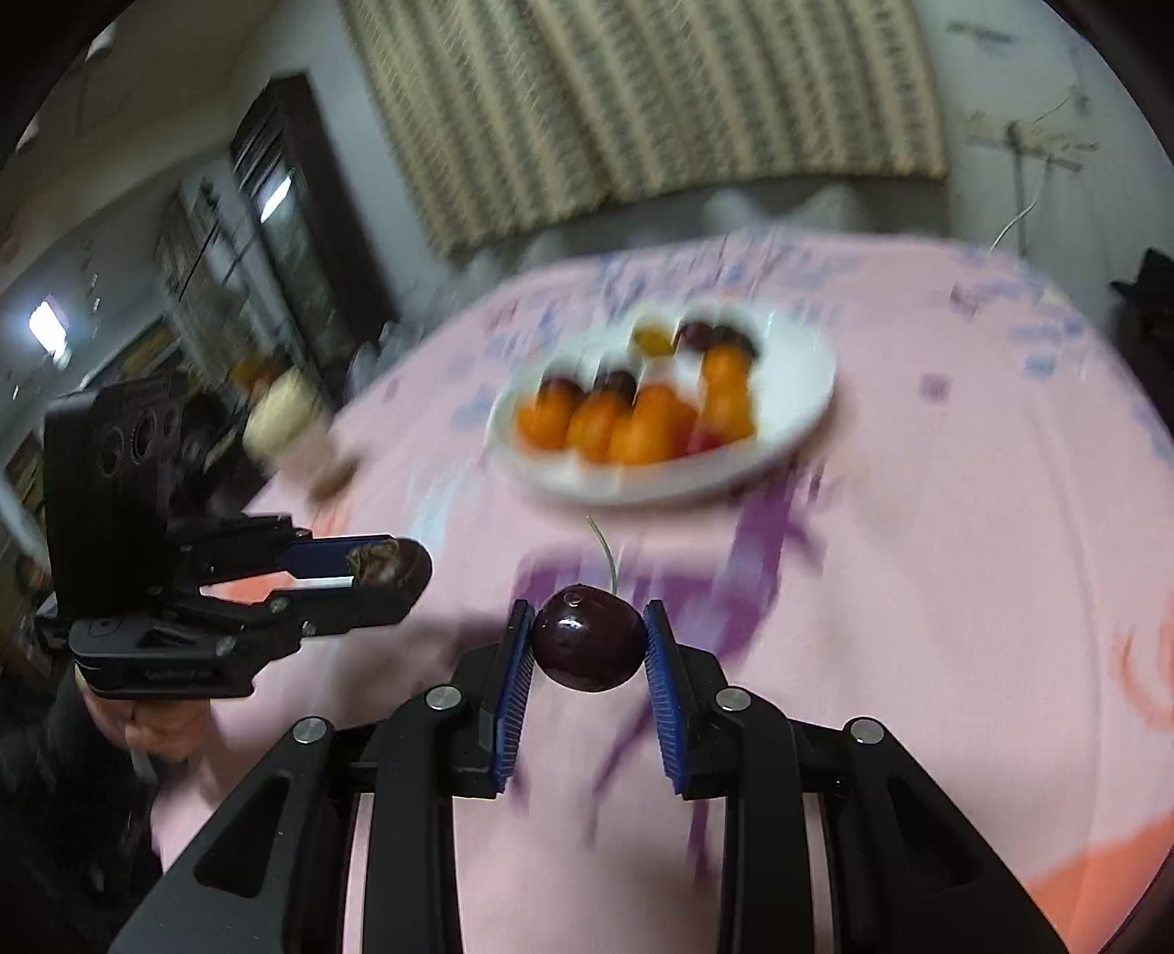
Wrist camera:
Question: The dark red cherry located at 588,641 — how wide is it in reality? Answer in cm.
Answer: 2.9

Question: Of the dark red cherry located at 588,641 and the white oval plate located at 792,379, which has the smaller depth?
Answer: dark red cherry

